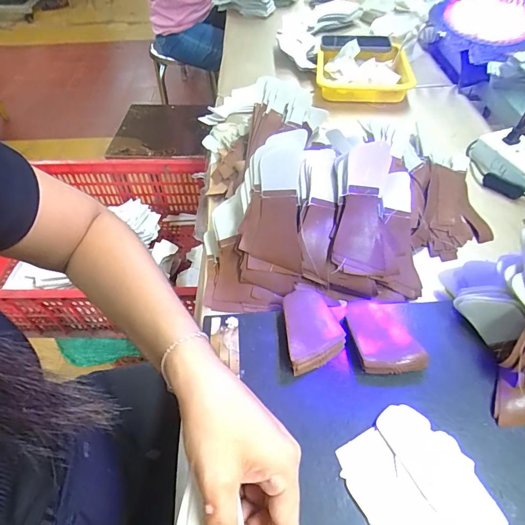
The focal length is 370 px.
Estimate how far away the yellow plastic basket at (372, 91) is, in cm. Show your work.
Endpoints: (315, 73), (414, 74)
True span ≈ 22.0 cm
Span in the image = √((414 − 315)² + (74 − 73)²) = 99 px
Depth = focal length × true span / span in the image = 370 × 22.0 / 99 = 82.2 cm
